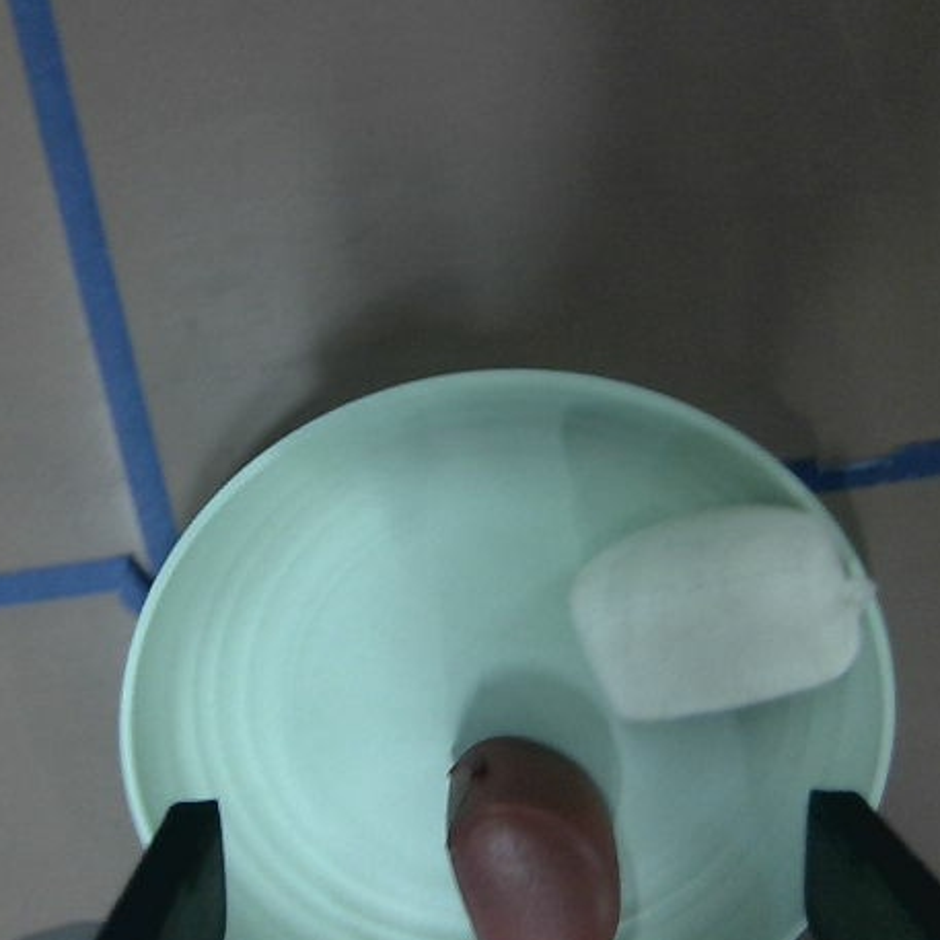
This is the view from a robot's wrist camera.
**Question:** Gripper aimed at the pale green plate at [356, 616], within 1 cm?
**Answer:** Nope

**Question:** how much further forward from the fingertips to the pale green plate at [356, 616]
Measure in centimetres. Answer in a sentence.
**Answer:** The pale green plate at [356, 616] is 10.1 cm ahead.

